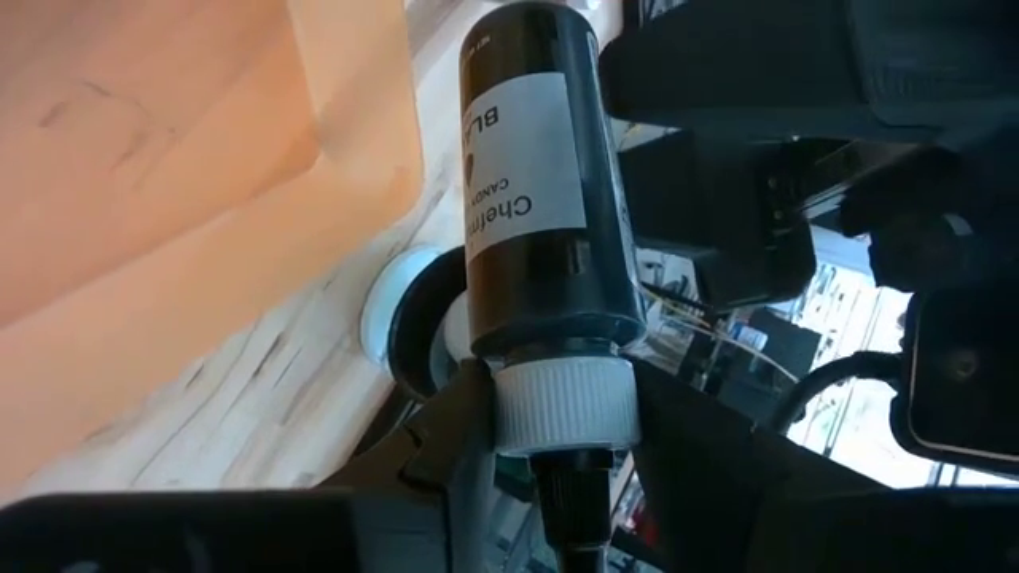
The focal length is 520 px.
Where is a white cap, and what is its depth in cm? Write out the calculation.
Location: (564, 397)
Edge pixels: (562, 359), (568, 447)
Span in the image = √((568 − 562)² + (447 − 359)²) = 88 px
True span ≈ 1.6 cm
Depth = focal length × true span / span in the image = 520 × 1.6 / 88 = 9.5 cm
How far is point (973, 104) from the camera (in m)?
0.07
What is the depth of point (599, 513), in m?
0.09
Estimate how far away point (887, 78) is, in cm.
7.9
